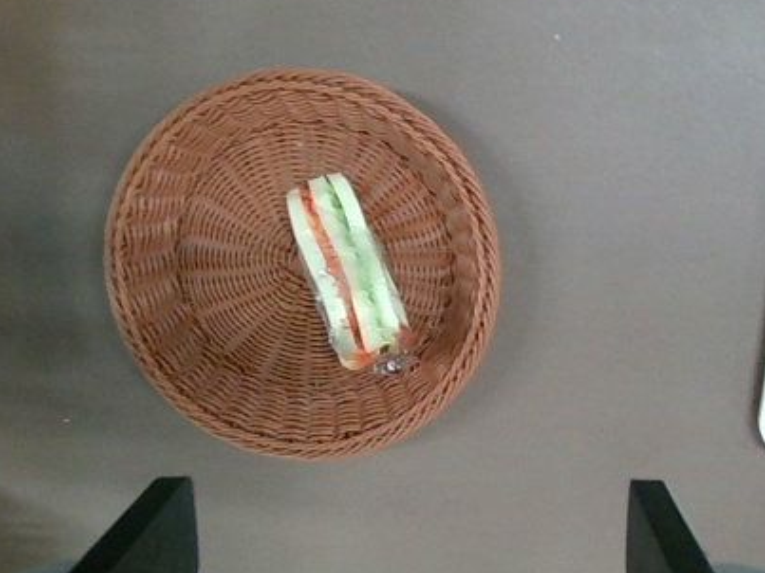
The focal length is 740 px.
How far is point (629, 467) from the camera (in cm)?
62.0
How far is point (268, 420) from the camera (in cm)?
57.9
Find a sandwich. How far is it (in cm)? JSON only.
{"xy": [346, 272], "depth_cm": 49.8}
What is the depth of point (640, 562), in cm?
13.5
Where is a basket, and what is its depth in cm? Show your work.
Location: (185, 264)
Endpoints: (105, 264), (498, 264)
Size in pixels = 498 - 105 = 393 px
Physical size ≈ 29.0 cm
Depth = focal length · physical size / size in pixels = 740 · 29.0 / 393 = 54.6 cm
